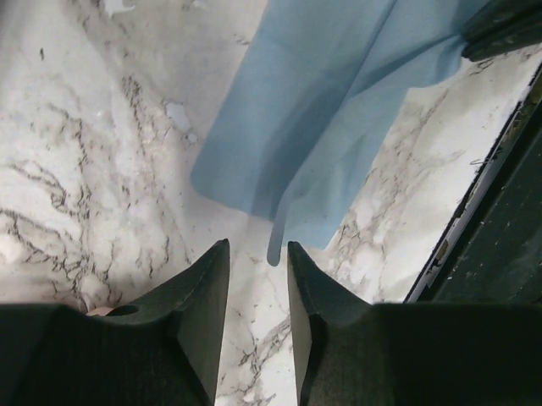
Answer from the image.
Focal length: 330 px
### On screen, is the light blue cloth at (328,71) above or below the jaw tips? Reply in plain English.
In the camera image, the light blue cloth at (328,71) is above the jaw tips.

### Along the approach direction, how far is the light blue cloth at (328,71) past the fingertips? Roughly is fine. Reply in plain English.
46 mm along the approach axis.

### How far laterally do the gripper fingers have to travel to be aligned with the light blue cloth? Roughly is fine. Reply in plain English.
Best guess: 29 mm to the right.

